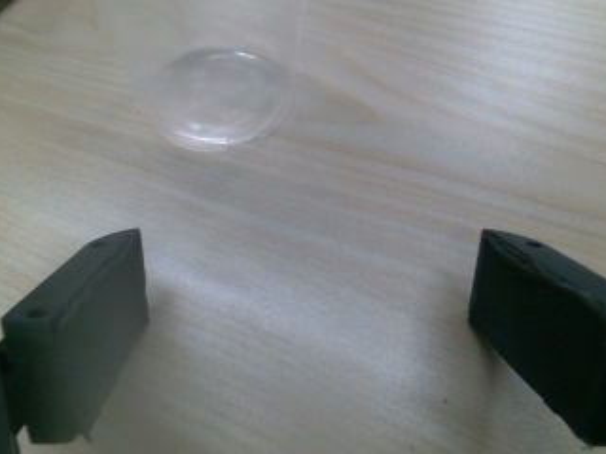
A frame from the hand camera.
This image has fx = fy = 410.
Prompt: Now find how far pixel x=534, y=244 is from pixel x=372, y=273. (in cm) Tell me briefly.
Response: About 4 centimeters, straight-line.

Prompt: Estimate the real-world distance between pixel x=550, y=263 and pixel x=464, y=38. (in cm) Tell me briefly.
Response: Close to 12 centimeters.

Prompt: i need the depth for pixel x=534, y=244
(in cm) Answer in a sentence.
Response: It's about 8 centimeters away.

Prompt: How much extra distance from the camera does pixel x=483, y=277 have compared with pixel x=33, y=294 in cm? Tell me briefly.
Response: 3 centimeters farther.

